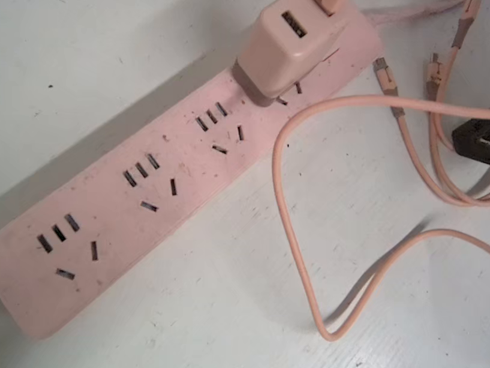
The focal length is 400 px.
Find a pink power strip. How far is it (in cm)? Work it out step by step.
Location: (77, 241)
Edges: (152, 121), (212, 196)
Size in pixels = √((212 − 152)² + (196 − 121)²) = 96 px
True size ≈ 4.3 cm
Depth = focal length × true size ÷ size in pixels = 400 × 4.3 ÷ 96 = 17.9 cm
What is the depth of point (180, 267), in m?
0.201
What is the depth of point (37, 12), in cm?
21.7
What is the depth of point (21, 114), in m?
0.201
